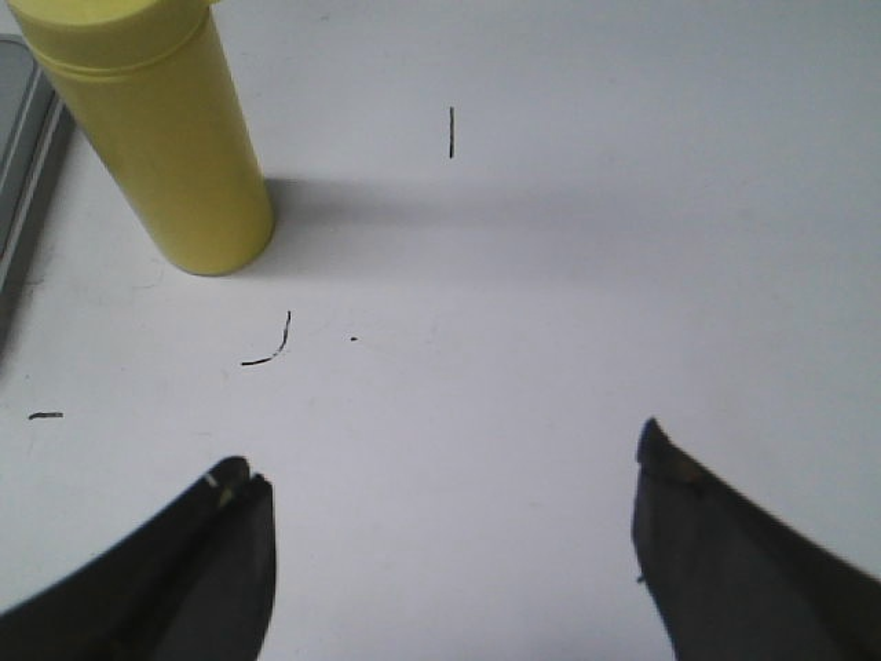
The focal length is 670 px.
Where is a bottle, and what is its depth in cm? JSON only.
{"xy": [139, 72], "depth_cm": 23.3}
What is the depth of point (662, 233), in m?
0.38
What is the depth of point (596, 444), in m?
0.32
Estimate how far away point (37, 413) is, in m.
0.32
